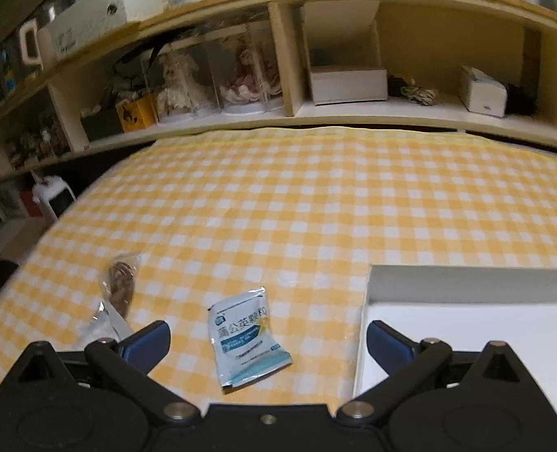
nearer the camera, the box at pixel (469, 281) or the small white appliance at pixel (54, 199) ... box
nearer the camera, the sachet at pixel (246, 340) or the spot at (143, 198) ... sachet at pixel (246, 340)
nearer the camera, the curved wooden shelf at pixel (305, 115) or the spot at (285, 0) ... spot at (285, 0)
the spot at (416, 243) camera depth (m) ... 0.339
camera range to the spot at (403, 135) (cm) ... 52.3
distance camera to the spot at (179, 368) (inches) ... 10.4
